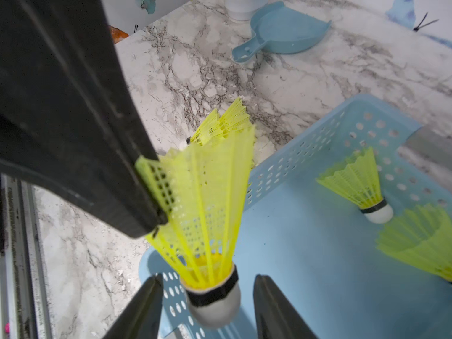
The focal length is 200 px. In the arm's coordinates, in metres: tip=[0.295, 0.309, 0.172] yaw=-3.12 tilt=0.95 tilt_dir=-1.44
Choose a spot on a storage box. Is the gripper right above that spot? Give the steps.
Storage box: at (301, 160)
Where the gripper would land: (204, 289)
Gap right in the image ≈ 0.107 m
Gap up in the image ≈ 0.137 m
Image right, in the arm's axes = (cos(yaw), sin(yaw)) = (cos(-3.12), sin(-3.12)) = (-1.000, -0.022)
Image up, in the arm's axes = (-sin(yaw), cos(yaw)) = (0.022, -1.000)
Move = gap right × image right + gap up × image up = 0.107 × (-1.000, -0.022) + 0.137 × (0.022, -1.000) = (-0.104, -0.139) m
Target = tip + move = (0.295, 0.309) + (-0.104, -0.139) = (0.191, 0.170) m
Distance to move = √((-0.104)² + (-0.139)²) = 0.174 m
Lined up (within 0.02 m)? 0.174 ≥ 0.02, so no
